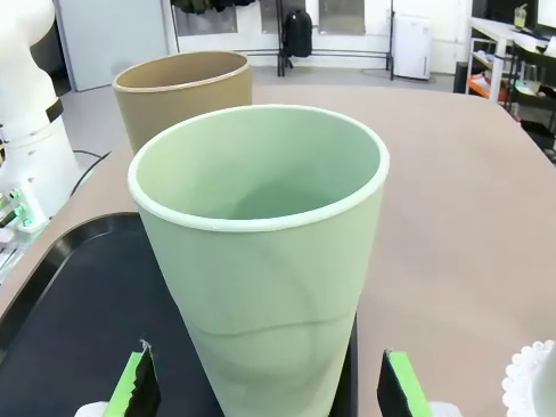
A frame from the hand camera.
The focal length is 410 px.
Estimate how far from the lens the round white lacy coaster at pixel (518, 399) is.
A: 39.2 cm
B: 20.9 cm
B: 20.9 cm
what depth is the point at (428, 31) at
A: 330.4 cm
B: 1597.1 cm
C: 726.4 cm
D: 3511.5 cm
A: 330.4 cm
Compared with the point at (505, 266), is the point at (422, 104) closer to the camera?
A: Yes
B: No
B: No
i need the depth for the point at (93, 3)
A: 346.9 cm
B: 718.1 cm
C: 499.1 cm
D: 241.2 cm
A: 346.9 cm
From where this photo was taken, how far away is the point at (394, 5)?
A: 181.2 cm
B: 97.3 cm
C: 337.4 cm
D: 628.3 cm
C: 337.4 cm
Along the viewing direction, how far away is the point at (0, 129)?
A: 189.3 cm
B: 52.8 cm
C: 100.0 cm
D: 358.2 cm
B: 52.8 cm
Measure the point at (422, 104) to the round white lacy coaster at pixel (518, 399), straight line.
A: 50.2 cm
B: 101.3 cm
A: 50.2 cm
